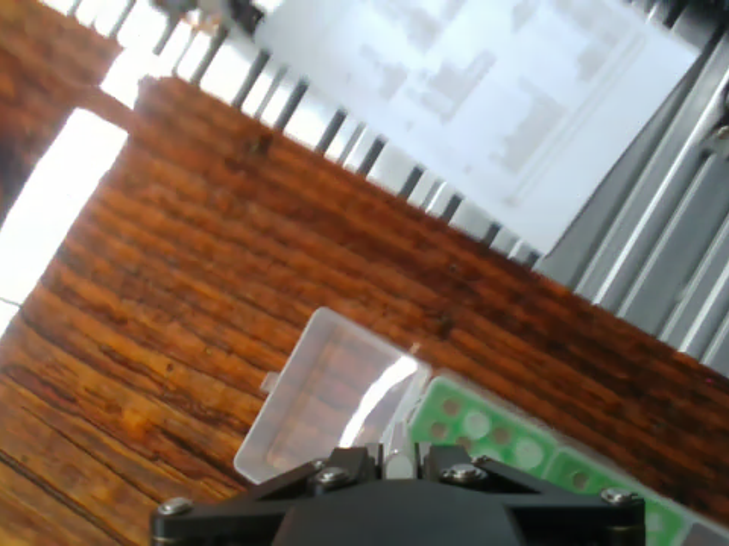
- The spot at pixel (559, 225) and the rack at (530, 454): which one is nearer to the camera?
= rack at (530, 454)
